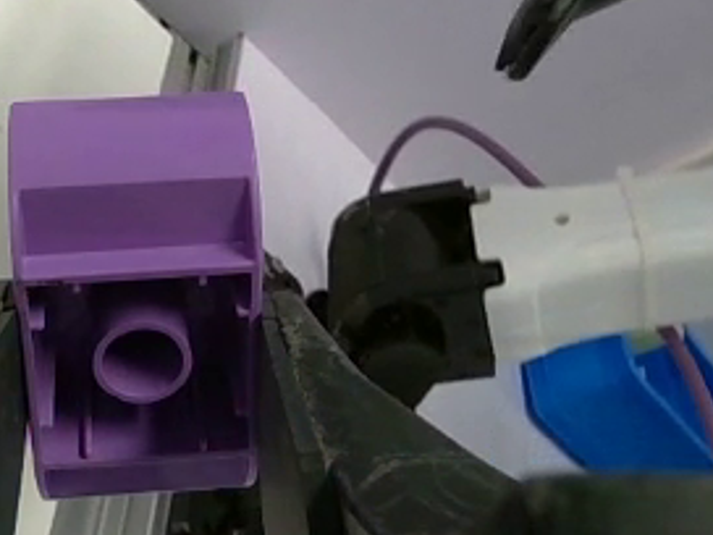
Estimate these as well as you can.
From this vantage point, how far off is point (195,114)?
13.3 cm

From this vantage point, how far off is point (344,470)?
8.4 cm

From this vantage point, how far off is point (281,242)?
63.9 cm

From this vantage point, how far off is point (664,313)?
45.4 cm

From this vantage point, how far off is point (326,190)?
71.9 cm

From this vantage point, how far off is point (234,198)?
13.1 cm

